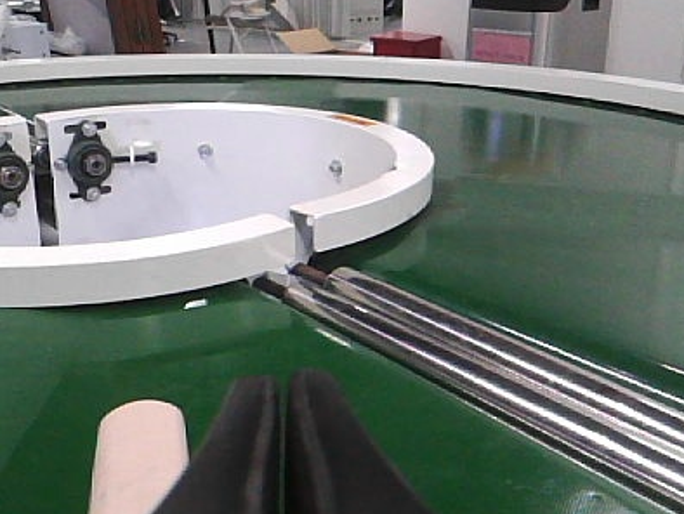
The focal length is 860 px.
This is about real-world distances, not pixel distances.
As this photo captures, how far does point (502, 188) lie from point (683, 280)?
26.8 cm

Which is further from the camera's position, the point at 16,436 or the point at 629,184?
the point at 629,184

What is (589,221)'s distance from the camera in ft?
2.72

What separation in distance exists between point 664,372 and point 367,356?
0.591 ft

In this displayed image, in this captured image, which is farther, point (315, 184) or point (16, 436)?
point (315, 184)

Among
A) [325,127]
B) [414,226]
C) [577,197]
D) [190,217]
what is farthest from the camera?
[190,217]

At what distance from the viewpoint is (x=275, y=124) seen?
1114 mm

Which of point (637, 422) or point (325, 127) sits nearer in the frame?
point (637, 422)

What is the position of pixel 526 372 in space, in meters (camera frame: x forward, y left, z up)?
(0.543, -0.113, -0.071)

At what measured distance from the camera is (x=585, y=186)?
3.068 ft

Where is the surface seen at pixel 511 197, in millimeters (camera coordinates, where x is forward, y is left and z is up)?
(899, -174, 62)

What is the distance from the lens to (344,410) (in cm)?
10.6

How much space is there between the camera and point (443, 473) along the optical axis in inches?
17.42

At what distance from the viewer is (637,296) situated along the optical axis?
0.66m

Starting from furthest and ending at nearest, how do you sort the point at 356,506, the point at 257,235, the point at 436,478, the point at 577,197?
the point at 577,197
the point at 257,235
the point at 436,478
the point at 356,506

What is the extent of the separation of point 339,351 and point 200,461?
0.47 metres

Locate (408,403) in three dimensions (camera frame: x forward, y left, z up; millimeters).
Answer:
(504, -38, -84)

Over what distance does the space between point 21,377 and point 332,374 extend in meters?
0.19

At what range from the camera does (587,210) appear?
857 millimetres

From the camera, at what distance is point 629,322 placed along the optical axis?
619 millimetres

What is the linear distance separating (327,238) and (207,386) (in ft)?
0.72

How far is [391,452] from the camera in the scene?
0.46 m

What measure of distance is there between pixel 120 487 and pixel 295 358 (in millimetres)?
232
